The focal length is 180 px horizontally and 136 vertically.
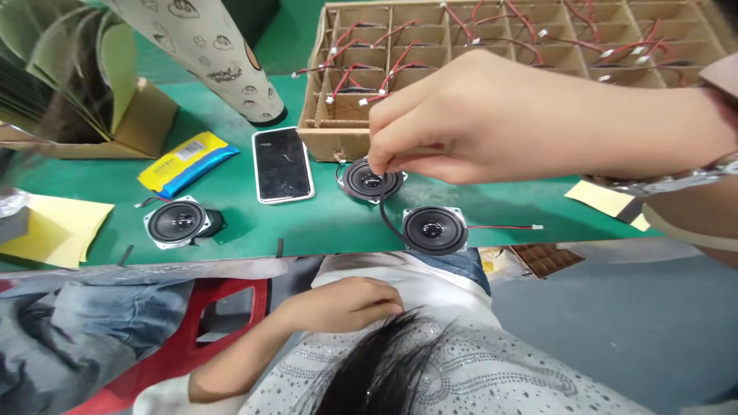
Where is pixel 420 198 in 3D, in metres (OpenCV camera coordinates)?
(0.069, -0.016, 0.235)

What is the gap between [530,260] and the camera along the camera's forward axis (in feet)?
2.85

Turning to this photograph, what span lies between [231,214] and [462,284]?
39.6 cm

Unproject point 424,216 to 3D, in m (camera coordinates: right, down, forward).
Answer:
(0.063, 0.013, 0.201)

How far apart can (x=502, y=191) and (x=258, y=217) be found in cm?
32.4

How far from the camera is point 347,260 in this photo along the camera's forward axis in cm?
35.5

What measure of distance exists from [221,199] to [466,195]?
0.34 m

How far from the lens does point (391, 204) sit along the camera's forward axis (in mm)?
235

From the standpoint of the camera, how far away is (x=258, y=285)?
82.6 cm

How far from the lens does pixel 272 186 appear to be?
0.775 ft

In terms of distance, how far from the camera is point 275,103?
9.77 inches

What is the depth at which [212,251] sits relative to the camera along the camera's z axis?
9.07 inches

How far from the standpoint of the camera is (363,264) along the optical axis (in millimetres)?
346

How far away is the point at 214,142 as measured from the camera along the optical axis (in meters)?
0.26

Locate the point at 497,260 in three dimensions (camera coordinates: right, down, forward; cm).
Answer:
(54.1, 29.2, 75.2)
